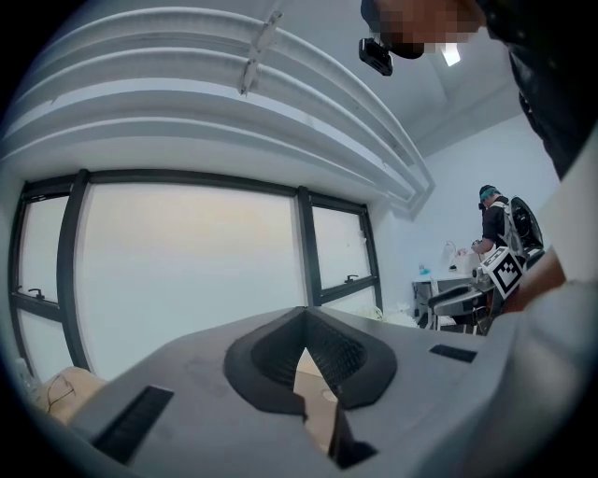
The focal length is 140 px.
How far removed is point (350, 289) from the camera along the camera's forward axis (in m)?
1.194

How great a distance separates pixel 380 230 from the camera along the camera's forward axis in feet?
4.727

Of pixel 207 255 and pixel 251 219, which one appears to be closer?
pixel 207 255

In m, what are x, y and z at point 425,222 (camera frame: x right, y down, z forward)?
(1.960, -0.251, 1.783)

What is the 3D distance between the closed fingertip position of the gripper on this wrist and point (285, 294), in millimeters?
887

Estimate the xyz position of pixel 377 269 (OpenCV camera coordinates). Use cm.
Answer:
(84.9, 34.2, 143.9)

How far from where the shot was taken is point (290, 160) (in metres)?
0.785

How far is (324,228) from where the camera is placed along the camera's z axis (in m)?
1.211

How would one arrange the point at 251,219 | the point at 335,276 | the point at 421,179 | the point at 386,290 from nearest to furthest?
1. the point at 251,219
2. the point at 335,276
3. the point at 386,290
4. the point at 421,179

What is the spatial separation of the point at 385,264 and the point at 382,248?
176 mm

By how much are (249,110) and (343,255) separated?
4.255ft

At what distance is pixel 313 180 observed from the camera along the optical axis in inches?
40.44

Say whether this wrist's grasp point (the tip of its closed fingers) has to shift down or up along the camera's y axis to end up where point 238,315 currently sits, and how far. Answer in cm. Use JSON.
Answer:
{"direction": "down", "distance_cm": 39.7}

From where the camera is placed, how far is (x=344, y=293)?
1.141 meters

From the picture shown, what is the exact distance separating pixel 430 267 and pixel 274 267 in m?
2.293

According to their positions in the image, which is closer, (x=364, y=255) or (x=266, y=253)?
(x=266, y=253)

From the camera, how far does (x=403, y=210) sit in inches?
70.12

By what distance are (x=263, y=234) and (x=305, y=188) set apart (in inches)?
20.37

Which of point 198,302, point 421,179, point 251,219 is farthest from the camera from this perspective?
point 421,179

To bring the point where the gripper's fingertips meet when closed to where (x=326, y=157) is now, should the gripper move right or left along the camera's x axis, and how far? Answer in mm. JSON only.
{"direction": "right", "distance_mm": 195}

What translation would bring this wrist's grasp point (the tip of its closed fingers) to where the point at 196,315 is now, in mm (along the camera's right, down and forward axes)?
(-573, 364, 502)

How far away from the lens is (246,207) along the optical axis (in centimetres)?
91.3

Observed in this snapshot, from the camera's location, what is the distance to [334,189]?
1.179m

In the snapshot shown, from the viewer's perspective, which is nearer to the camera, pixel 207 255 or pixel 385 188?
pixel 207 255

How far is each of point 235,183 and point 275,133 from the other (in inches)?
16.12

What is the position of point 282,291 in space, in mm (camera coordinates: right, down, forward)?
(-121, 362, 921)

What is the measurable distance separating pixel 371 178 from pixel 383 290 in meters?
1.221
